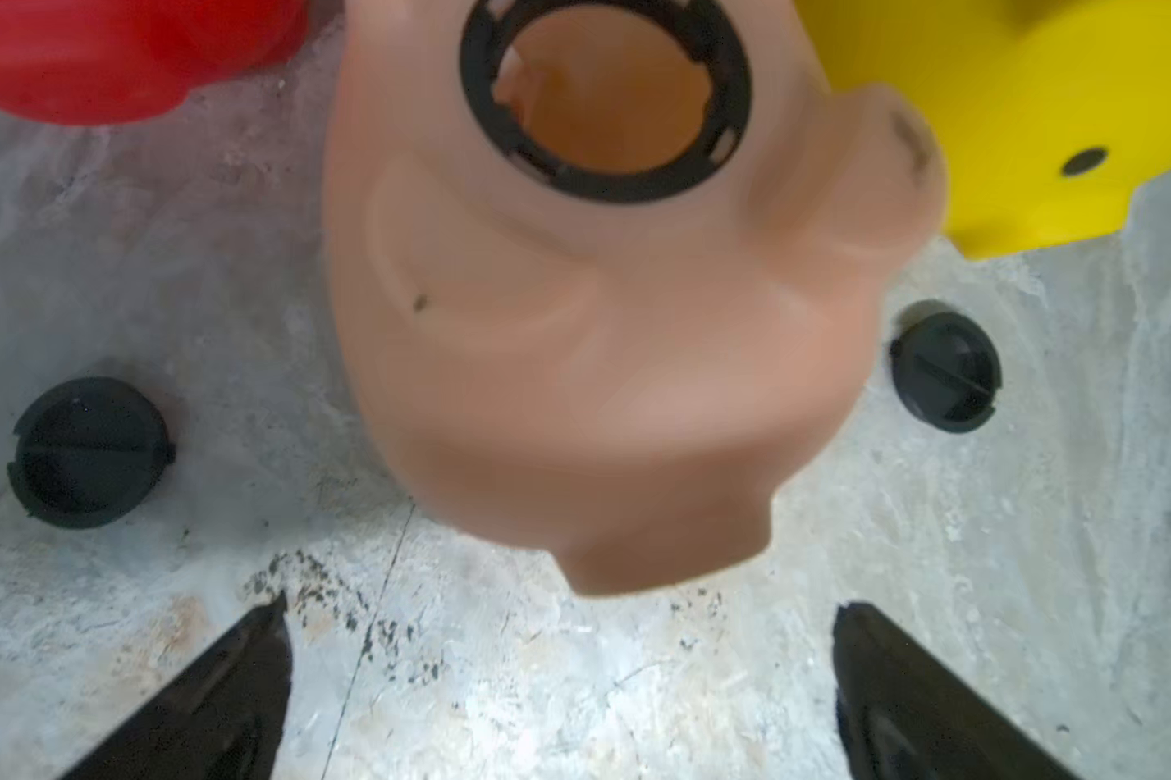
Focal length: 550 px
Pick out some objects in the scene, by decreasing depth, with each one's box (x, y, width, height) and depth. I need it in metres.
- black plastic cap: [890, 311, 112, 123]; 0.188 m
- black plastic cap: [8, 378, 167, 151]; 0.143 m

